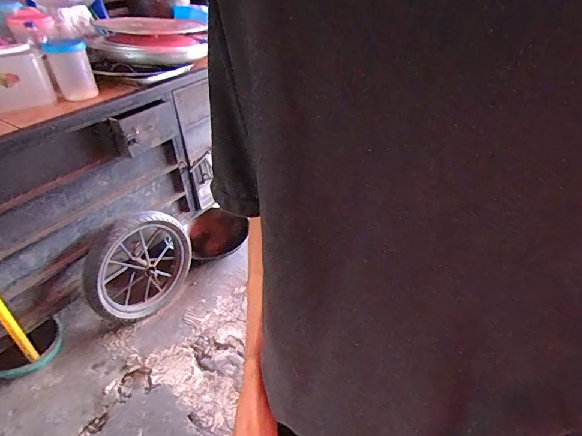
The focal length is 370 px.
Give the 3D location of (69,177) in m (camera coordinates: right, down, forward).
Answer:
(-0.730, -0.130, 1.299)

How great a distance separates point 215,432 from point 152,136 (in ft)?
3.514

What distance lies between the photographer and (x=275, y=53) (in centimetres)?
23.5

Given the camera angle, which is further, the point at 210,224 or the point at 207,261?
the point at 210,224

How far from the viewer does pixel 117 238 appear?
1417 mm

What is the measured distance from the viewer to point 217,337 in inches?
60.24

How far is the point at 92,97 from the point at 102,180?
0.288 metres

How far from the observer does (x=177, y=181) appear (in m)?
1.664

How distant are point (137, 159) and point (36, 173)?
334mm

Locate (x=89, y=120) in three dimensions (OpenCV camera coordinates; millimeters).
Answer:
(-654, -316, 1280)

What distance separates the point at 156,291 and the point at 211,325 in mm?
281

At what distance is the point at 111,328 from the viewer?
5.208 feet

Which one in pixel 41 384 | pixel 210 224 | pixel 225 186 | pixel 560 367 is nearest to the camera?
pixel 560 367

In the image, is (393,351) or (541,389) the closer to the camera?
(541,389)

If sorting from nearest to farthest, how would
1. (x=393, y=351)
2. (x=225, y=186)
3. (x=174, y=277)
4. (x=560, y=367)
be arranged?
(x=560, y=367)
(x=393, y=351)
(x=225, y=186)
(x=174, y=277)

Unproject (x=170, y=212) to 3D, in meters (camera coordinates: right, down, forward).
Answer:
(-0.528, -0.020, 1.692)

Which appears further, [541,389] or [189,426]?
[189,426]

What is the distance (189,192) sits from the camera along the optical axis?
5.724ft

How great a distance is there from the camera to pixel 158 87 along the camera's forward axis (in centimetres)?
143.0

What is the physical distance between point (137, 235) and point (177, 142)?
16.70 inches

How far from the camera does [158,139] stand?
4.838ft

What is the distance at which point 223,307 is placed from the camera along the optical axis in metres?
1.649

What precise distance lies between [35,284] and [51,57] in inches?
29.74
